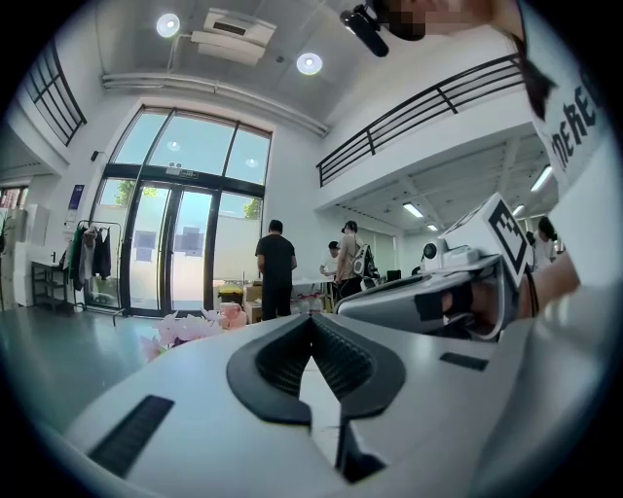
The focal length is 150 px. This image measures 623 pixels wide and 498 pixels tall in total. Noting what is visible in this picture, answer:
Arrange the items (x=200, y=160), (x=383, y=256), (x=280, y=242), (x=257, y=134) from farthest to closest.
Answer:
(x=383, y=256)
(x=257, y=134)
(x=200, y=160)
(x=280, y=242)

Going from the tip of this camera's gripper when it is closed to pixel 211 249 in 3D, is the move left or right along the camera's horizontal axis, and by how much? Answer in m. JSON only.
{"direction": "left", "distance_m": 1.723}

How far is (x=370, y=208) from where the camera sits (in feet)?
12.429

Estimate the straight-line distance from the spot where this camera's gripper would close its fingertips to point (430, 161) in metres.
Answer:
2.367

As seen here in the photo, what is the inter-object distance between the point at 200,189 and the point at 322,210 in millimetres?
2631

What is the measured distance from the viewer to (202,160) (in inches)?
90.04

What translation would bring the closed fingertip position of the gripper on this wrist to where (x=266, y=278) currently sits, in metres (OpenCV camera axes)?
(-0.505, 0.349, 1.526)

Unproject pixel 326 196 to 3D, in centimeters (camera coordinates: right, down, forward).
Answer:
(36.9, -100.0, 301.6)

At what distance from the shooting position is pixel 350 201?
343.3 centimetres

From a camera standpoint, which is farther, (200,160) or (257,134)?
(257,134)

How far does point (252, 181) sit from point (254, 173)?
0.666 ft

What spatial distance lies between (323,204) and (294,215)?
67.3 centimetres

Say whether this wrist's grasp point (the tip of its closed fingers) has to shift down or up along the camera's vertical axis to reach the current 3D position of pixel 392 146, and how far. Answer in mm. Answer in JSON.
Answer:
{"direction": "up", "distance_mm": 1516}

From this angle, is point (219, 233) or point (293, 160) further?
point (293, 160)

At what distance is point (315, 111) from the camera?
304.8cm

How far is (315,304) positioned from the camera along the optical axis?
2424 mm

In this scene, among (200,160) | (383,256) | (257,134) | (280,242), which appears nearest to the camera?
(280,242)

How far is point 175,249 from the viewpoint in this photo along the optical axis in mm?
1982

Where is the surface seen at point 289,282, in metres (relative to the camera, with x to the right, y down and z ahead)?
(-0.234, 0.463, 1.713)

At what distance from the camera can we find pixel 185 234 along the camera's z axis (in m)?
2.096

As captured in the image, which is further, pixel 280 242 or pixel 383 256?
pixel 383 256

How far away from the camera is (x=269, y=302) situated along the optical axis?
1.602 m

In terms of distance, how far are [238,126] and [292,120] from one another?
1.328m

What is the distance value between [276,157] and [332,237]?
2270 mm

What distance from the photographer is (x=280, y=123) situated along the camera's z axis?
306.5 cm

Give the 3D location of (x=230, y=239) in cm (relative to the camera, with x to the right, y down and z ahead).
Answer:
(-145.7, -7.8, 252.0)

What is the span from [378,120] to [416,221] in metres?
3.817
